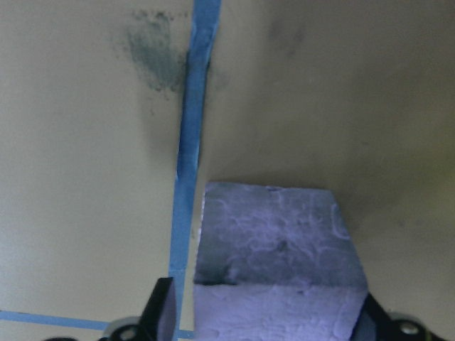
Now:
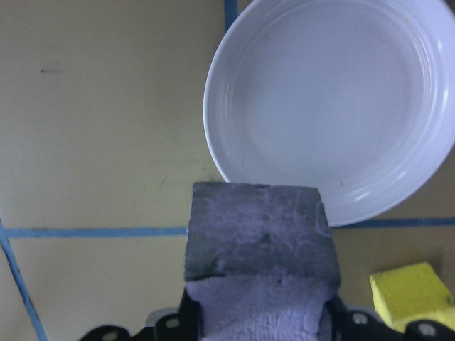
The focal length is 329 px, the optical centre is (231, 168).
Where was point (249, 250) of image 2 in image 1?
moved
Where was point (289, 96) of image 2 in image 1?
out of view
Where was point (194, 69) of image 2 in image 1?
out of view
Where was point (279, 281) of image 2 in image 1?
moved
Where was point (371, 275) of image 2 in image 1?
out of view
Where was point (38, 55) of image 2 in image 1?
out of view
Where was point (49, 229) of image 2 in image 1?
out of view
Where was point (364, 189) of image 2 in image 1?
out of view
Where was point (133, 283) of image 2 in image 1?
out of view
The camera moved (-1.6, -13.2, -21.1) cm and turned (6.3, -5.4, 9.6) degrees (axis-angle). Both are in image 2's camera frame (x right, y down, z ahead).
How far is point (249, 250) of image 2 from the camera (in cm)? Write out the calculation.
In image 1: it moved, so can't triangulate
Estimated depth ≈ 11.5 cm
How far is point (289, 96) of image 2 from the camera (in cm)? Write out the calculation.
In image 1: out of view, so can't triangulate
Estimated depth ≈ 26.8 cm
